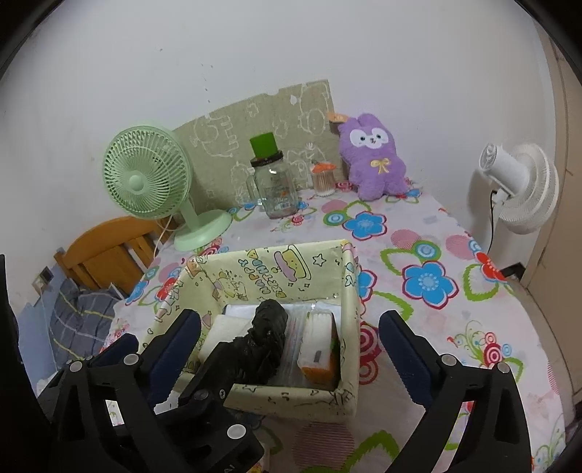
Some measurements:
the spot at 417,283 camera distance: 25.9 centimetres
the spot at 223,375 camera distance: 9.8 centimetres
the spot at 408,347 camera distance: 7.8 centimetres
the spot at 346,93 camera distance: 44.7 centimetres
